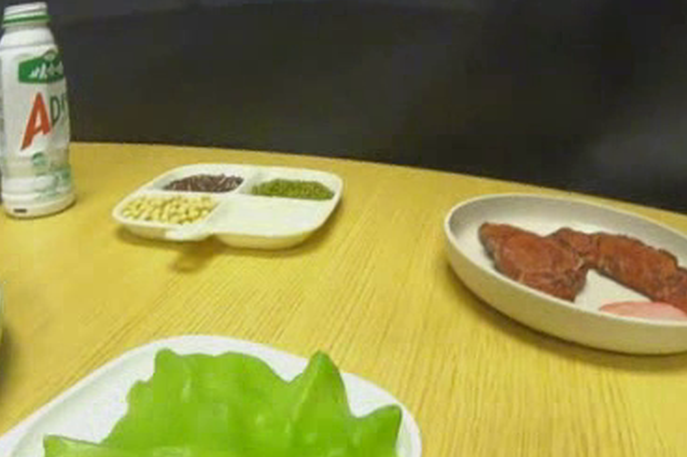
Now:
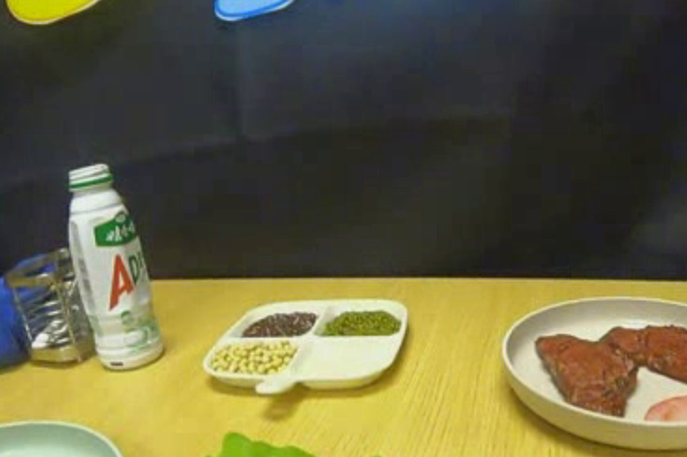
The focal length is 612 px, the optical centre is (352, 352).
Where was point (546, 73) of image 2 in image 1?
out of view
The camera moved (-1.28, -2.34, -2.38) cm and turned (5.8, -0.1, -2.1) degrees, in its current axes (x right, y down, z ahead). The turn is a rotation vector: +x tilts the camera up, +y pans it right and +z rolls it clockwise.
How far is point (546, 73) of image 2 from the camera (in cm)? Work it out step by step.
Match in image 1: out of view, so can't triangulate
Depth by eye ≈ 53.4 cm
